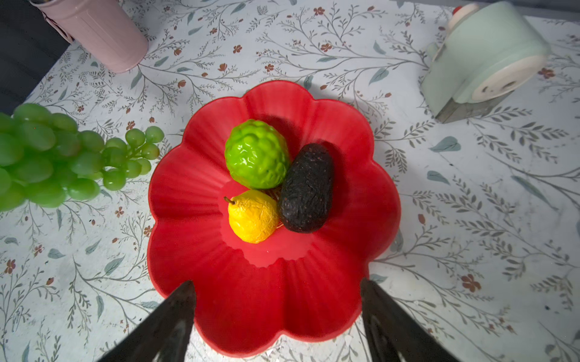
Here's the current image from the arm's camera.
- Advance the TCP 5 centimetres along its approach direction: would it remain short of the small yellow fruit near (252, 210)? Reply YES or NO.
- YES
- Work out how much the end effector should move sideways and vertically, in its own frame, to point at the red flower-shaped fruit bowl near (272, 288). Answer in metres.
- Shift 0.005 metres left and 0.100 metres down.
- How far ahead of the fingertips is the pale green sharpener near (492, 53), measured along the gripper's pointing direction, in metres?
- Roughly 0.129 metres ahead of the tips.
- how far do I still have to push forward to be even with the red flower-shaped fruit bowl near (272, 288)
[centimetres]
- 7.4 centimetres from the fingertips.
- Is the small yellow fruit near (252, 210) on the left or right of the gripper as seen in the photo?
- Left, I think.
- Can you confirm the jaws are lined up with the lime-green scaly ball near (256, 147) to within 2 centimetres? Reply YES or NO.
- NO
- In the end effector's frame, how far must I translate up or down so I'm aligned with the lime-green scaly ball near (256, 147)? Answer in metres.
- You'd move 0.023 metres up.
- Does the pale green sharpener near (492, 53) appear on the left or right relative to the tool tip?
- Right!
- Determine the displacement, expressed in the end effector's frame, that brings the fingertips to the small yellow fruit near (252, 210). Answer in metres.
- Go 0.024 metres left, 0.027 metres down and 0.099 metres forward.
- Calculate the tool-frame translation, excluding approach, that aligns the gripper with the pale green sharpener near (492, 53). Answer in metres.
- Go 0.178 metres right and 0.097 metres up.
